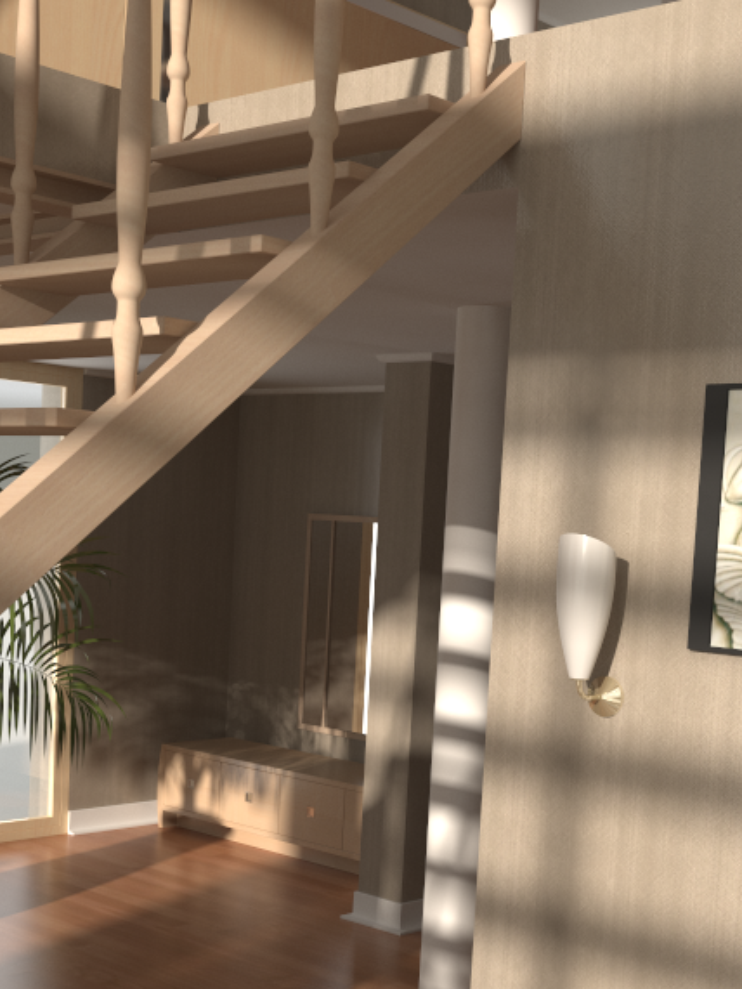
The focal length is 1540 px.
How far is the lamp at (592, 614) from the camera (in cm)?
293.9
